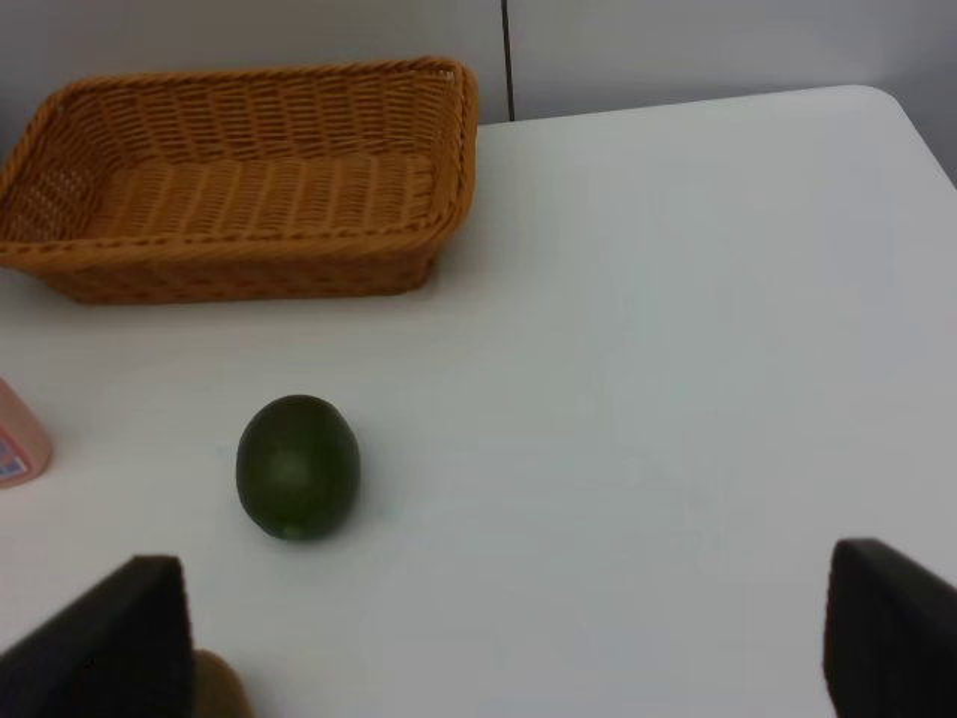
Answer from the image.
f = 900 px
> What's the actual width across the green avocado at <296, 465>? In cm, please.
Approximately 5.7 cm.
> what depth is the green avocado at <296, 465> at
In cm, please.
Approximately 40.8 cm.
